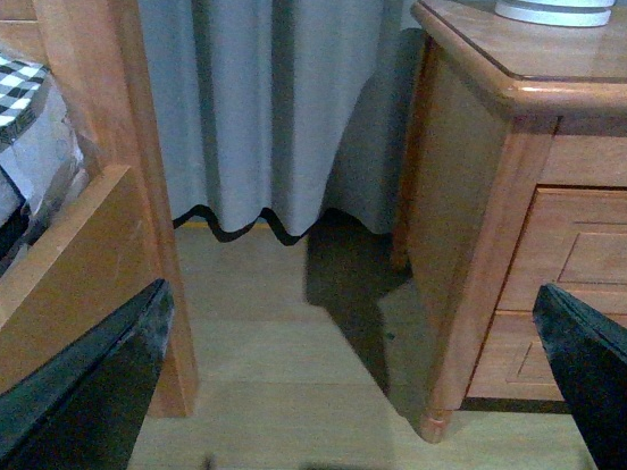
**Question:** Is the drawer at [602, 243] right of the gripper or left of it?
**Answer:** Right.

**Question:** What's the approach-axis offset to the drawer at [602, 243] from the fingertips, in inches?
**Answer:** About 10.4 inches.

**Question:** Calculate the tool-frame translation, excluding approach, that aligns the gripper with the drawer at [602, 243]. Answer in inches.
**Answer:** 10.3 inches to the right / 6.7 inches down.

